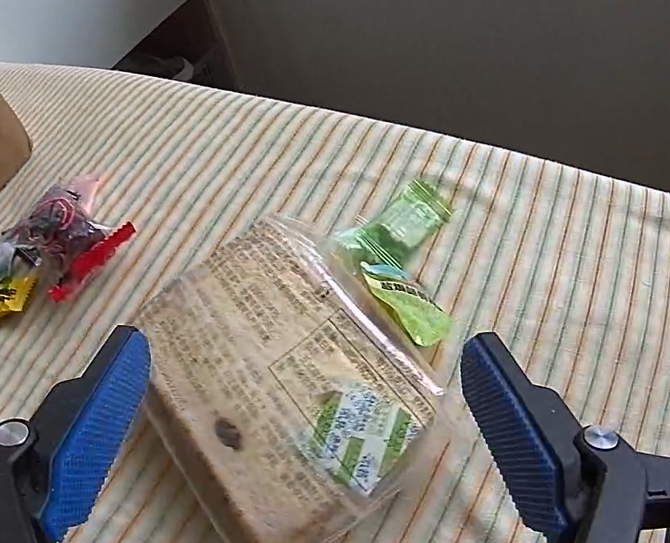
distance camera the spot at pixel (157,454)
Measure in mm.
182 mm.
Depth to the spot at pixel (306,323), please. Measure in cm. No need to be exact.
16 cm.
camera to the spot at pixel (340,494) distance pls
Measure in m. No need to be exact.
0.14 m.
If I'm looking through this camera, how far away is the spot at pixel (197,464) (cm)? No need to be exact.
15 cm.
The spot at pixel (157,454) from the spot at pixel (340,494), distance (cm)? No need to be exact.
9 cm.
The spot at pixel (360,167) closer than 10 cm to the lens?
No.
